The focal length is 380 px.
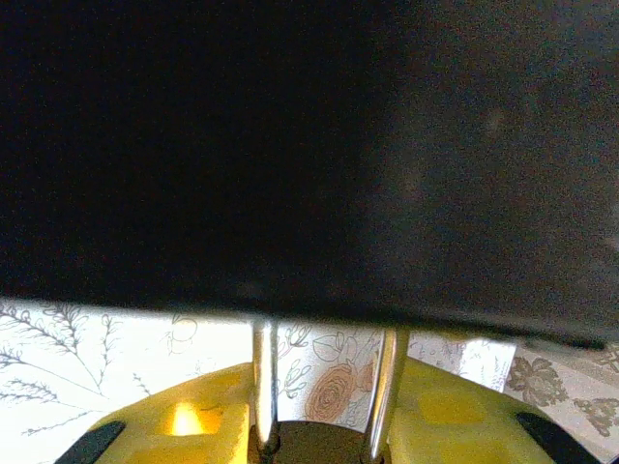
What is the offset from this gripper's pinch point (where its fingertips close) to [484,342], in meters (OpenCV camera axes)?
(0.166, 0.074, 0.273)

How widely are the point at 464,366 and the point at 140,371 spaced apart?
1.002 feet

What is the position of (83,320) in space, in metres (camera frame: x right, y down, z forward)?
(-0.067, 0.026, 0.109)

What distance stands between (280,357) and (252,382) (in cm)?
9.9

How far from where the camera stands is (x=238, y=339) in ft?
0.49

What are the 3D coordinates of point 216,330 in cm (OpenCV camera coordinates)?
(-3.7, 3.7, 14.2)

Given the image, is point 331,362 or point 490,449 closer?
point 490,449

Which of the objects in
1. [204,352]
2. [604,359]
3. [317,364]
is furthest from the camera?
[604,359]

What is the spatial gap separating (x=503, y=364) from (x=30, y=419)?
0.46 metres

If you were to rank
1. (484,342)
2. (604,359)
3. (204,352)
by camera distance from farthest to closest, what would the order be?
1. (604,359)
2. (484,342)
3. (204,352)

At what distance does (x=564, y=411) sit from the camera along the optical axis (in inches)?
18.32

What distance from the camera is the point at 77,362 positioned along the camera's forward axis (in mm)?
110

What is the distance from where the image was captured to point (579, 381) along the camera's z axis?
45.5 cm

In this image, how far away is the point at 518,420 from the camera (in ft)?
0.20

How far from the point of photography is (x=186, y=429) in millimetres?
67

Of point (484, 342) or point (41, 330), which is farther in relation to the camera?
point (484, 342)

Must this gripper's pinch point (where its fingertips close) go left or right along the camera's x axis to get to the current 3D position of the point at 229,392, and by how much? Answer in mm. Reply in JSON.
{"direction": "left", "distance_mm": 18}

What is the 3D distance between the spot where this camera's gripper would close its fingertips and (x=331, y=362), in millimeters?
111

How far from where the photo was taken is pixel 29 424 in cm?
10.6

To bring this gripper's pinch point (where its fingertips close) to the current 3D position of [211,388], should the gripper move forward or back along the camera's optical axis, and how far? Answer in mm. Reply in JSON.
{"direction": "back", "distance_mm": 20}

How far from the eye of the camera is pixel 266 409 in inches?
3.00

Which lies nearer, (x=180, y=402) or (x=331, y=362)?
(x=180, y=402)

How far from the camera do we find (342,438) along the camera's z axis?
7.6 centimetres

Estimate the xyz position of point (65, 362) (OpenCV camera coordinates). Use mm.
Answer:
(-72, 38, 108)

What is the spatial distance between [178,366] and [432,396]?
9.7 centimetres

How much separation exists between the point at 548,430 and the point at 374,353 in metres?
0.17
